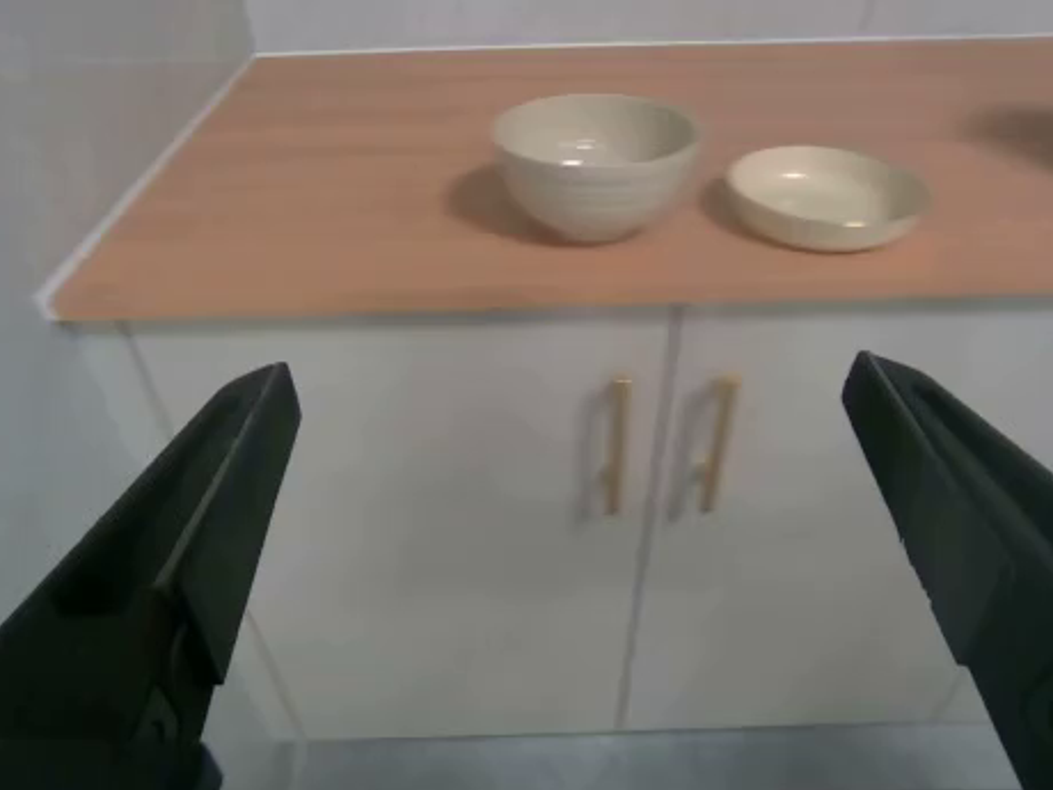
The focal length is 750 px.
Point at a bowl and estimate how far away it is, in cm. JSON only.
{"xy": [621, 186], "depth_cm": 48.3}
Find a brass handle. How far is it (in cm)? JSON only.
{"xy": [729, 385], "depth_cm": 56.5}
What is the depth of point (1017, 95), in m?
0.774
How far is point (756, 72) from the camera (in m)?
0.837
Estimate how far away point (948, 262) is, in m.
0.515
